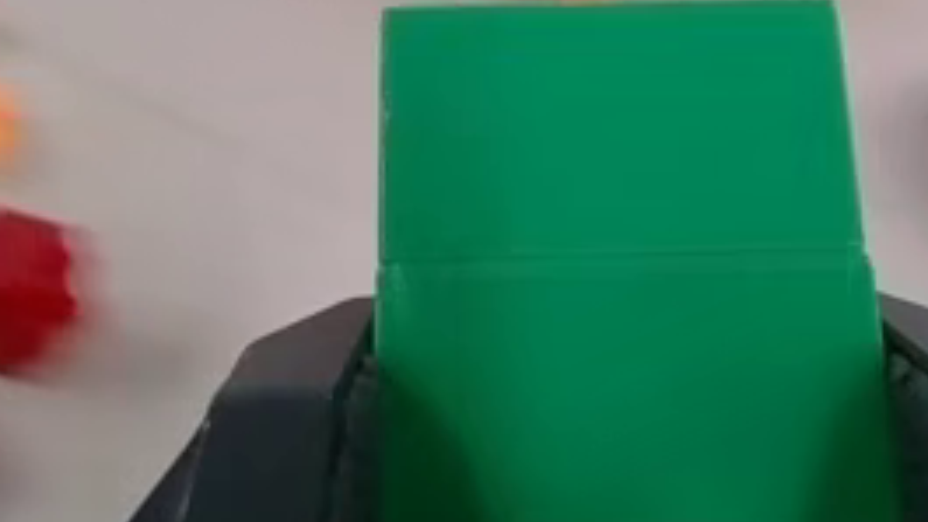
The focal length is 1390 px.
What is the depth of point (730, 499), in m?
0.085
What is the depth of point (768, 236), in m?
0.091
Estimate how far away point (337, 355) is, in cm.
8.2
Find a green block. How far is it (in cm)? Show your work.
Pixel: (618, 310)
Edge pixels: (374, 345), (882, 330)
Span in pixels = √((882 − 374)² + (345 − 330)²) = 508 px
Real span ≈ 3.2 cm
Depth = focal length × real span / span in pixels = 1390 × 3.2 / 508 = 8.8 cm
